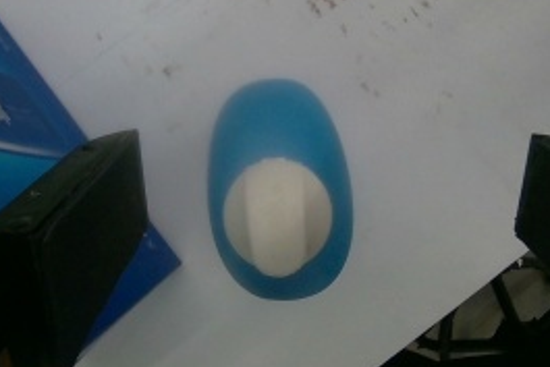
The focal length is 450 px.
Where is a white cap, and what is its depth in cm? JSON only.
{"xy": [277, 208], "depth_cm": 12.7}
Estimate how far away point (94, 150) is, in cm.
8.9
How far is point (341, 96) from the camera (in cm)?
32.7
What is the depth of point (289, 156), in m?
0.143
